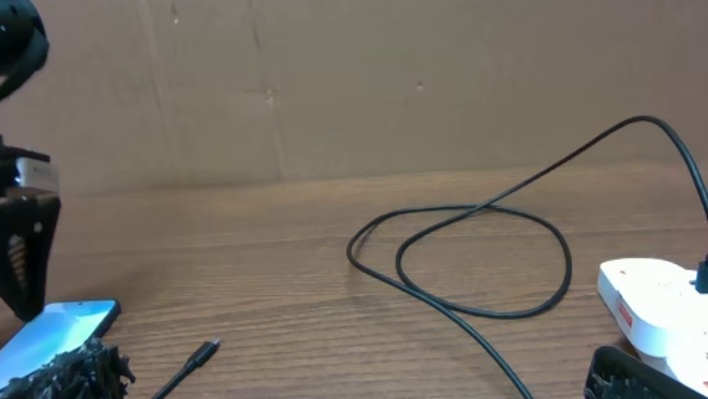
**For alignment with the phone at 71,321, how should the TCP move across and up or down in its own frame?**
9.7 in left, 7.7 in down.

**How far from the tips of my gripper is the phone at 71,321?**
15.8 in.

